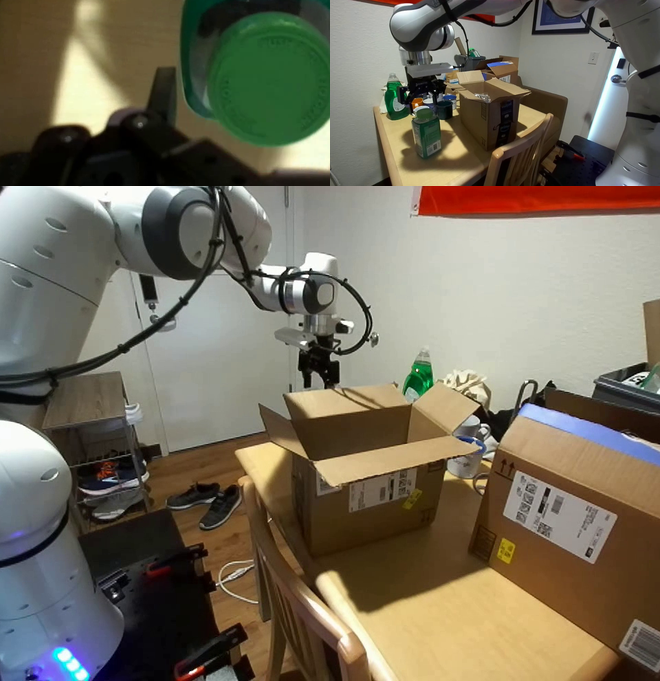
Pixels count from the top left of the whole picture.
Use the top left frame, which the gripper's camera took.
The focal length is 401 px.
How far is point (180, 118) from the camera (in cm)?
36.9
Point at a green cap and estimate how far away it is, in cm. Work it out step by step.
Location: (276, 84)
Endpoints: (275, 12), (275, 145)
Apparent size = 145 - 12 = 133 px
Actual size ≈ 5.8 cm
Depth = focal length × actual size / apparent size = 401 × 5.8 / 133 = 17.5 cm
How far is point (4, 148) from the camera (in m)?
0.392
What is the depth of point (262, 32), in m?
0.159
